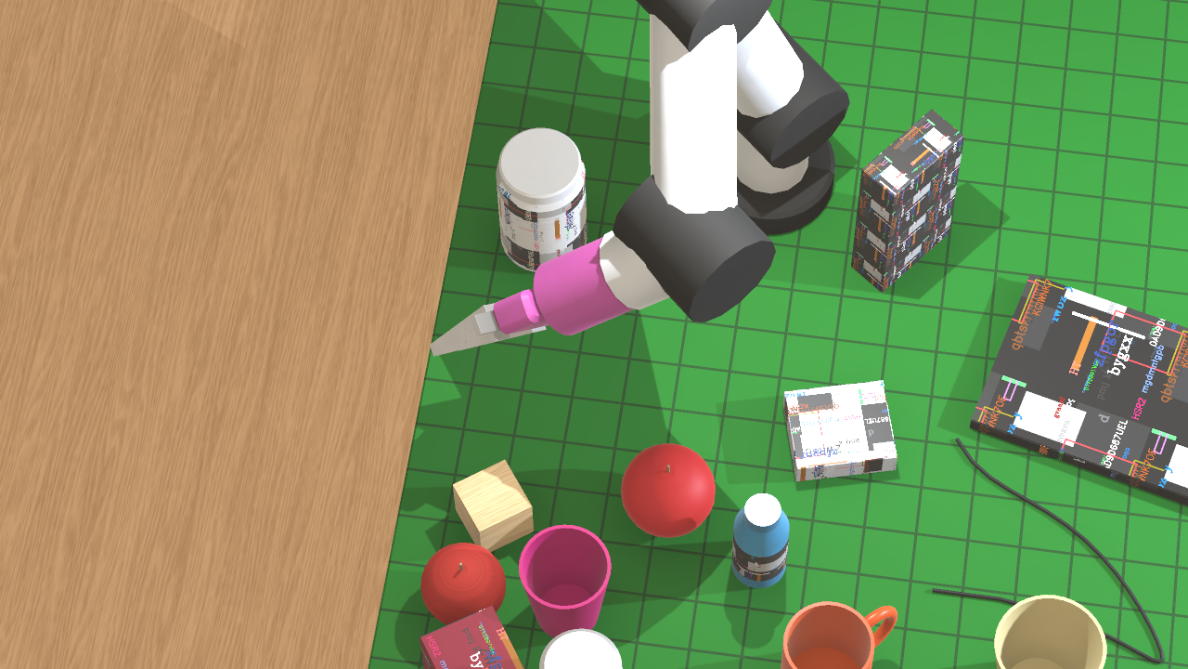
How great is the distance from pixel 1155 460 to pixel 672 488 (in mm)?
421

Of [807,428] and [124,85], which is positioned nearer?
[807,428]

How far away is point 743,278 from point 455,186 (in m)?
1.38

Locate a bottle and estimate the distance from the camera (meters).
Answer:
(760, 542), 2.713 meters

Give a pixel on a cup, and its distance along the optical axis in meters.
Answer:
(565, 577), 2.775 meters

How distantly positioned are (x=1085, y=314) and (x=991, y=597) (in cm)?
28.1

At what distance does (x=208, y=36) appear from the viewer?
406.8 centimetres

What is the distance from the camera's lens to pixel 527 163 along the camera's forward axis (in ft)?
9.29

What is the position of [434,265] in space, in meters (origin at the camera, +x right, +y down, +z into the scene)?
(-0.189, -0.082, 3.910)

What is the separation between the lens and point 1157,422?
283.7 cm

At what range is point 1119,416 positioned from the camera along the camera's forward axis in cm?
284.0

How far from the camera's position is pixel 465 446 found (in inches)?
112.25

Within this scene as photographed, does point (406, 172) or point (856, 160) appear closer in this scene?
point (856, 160)

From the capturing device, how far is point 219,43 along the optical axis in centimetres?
406.3

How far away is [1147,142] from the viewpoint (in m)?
2.99

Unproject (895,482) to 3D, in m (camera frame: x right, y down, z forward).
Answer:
(0.258, 0.127, 2.829)

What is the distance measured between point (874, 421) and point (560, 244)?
316 mm

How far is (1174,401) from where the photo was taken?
284.6 centimetres

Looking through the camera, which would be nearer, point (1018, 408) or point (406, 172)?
point (1018, 408)
